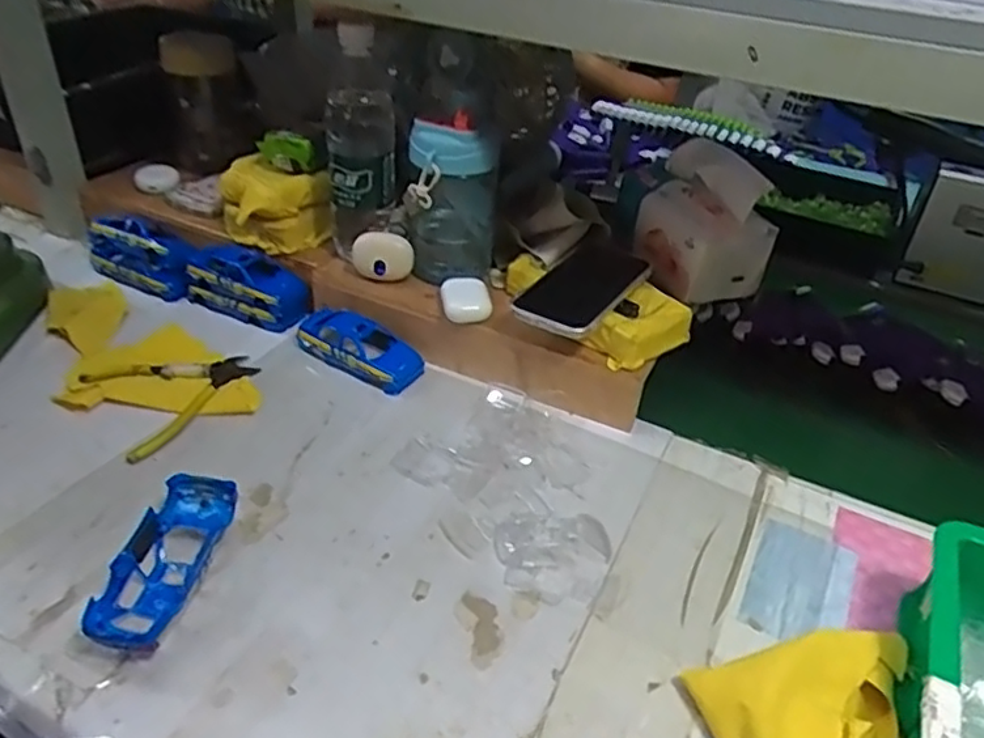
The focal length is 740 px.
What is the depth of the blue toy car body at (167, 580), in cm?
50.6
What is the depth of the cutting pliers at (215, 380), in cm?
67.4
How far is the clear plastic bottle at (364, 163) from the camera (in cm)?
72.8
